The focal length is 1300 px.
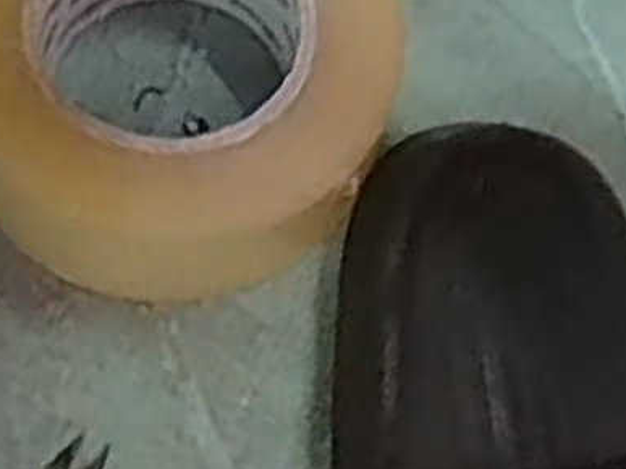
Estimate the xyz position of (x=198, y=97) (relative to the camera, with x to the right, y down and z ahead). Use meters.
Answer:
(-0.036, -0.043, 0.406)

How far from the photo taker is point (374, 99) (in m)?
0.36

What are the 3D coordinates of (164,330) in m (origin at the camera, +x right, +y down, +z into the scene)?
(-0.043, 0.028, 0.378)

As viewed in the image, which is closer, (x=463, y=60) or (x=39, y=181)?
(x=39, y=181)

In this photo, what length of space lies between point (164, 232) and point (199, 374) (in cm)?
5.3

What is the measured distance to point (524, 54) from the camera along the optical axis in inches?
16.79

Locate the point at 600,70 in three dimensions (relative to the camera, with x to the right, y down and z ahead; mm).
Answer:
(93, -54, 427)

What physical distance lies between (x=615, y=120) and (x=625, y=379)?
9.6cm

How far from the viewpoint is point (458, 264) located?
373mm

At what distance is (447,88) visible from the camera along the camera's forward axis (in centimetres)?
41.5

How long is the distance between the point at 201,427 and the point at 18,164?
9.0 centimetres

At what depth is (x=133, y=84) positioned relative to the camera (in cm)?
40.8

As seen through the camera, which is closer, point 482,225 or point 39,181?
point 39,181

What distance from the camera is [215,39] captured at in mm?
414

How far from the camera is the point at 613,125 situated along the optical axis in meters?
0.42

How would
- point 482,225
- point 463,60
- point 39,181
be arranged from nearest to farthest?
1. point 39,181
2. point 482,225
3. point 463,60

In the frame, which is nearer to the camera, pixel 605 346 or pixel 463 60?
pixel 605 346

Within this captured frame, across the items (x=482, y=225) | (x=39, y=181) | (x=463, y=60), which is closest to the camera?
(x=39, y=181)

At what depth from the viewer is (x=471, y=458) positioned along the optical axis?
0.35 meters

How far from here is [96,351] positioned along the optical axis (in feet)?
1.22

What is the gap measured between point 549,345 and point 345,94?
3.54 inches

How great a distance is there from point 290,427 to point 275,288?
41mm

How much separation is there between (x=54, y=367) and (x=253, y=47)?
0.12 metres
